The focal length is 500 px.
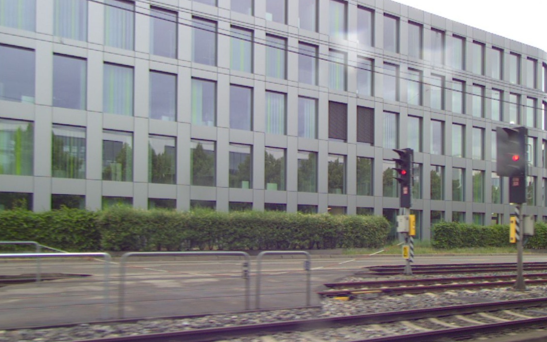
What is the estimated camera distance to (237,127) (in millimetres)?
31384

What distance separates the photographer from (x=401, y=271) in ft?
47.7

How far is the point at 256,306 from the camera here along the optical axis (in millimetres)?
7667

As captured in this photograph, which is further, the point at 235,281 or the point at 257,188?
the point at 257,188

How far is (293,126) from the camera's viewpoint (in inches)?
1317

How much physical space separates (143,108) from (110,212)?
930 cm

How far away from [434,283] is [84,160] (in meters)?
20.5

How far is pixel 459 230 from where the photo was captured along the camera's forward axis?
3262 centimetres

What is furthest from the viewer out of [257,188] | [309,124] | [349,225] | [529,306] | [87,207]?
[309,124]

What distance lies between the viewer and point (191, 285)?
980cm

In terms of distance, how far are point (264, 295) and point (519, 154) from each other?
7147mm

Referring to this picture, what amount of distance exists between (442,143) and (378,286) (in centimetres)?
3238

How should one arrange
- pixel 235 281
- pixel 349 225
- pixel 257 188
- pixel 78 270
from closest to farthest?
pixel 235 281
pixel 78 270
pixel 349 225
pixel 257 188

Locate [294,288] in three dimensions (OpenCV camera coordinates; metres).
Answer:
(0.42, 2.20, 9.53)

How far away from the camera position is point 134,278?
35.7 feet

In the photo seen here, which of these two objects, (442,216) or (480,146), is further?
(480,146)

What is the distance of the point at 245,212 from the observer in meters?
23.4

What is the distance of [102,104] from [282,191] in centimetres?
1196

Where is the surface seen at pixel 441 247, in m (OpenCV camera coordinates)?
(10.07, 4.44, 29.55)

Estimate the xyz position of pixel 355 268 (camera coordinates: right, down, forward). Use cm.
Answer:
(241, 276, 1449)

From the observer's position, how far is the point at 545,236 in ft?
113

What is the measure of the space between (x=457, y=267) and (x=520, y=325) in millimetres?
11537
